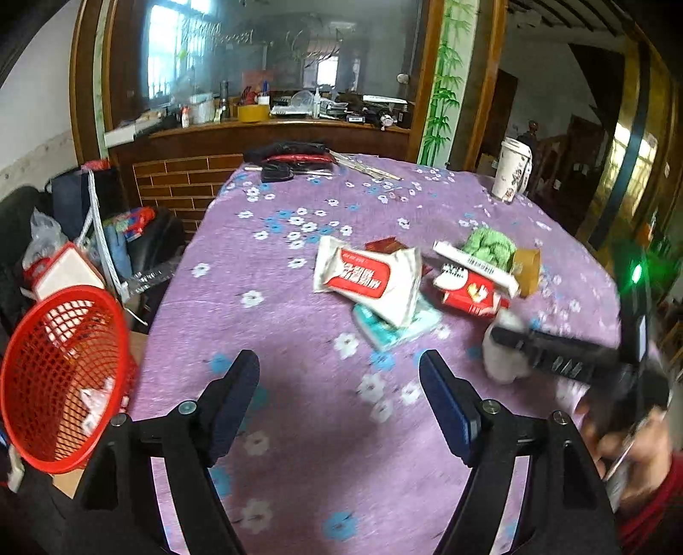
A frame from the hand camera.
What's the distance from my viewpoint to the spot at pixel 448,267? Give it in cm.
I'd estimate 27.5 cm.

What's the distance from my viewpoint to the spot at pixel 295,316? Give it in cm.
I'd estimate 25.4 cm.

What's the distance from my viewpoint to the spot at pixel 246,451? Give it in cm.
I'd estimate 15.2 cm.

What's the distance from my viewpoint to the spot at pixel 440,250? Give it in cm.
I'd estimate 30.8 cm.

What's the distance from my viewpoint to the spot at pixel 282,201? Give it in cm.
I'd estimate 42.9 cm.

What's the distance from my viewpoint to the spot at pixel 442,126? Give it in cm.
I'd estimate 89.7 cm.

